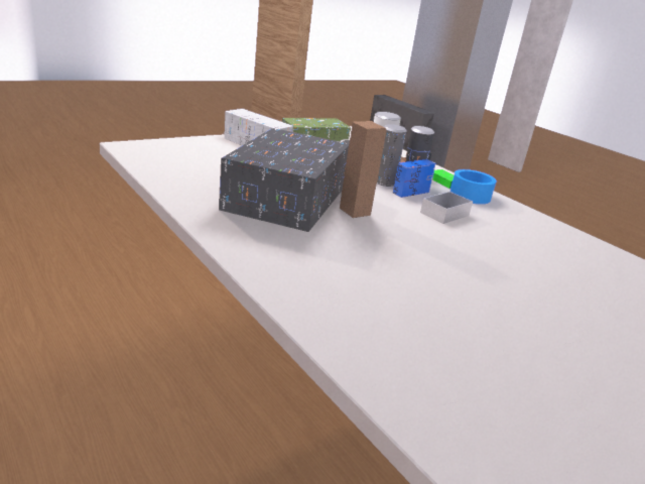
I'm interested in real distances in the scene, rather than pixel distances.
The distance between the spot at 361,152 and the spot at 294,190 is 6 inches.
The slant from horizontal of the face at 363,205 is 90°.
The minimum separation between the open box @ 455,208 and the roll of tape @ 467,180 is 2 inches.
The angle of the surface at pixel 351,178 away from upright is 0°.
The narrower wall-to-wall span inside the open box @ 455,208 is 2 inches.
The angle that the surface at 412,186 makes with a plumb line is 0°.
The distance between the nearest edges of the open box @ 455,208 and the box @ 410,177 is 3 inches.
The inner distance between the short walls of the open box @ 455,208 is 3 inches.
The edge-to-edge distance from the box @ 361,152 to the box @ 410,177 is 5 inches.
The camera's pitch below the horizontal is 26°.
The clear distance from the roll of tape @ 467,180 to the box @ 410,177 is 2 inches.
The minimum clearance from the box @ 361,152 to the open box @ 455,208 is 5 inches.
